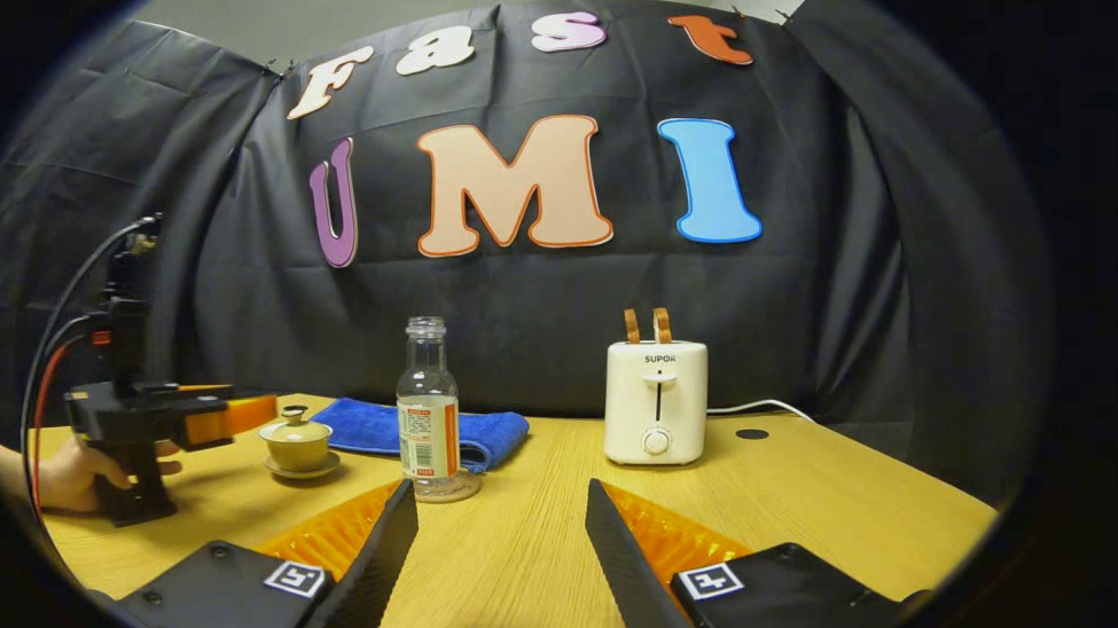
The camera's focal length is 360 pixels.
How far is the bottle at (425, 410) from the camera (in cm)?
37.2
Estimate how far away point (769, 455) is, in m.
0.391
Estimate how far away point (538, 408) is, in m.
0.707
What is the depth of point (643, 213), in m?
0.613
